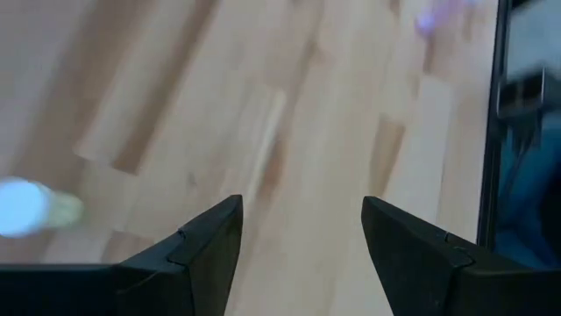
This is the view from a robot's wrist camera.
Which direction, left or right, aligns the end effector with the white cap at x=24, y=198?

left

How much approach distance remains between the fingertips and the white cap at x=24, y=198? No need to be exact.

0.03 metres

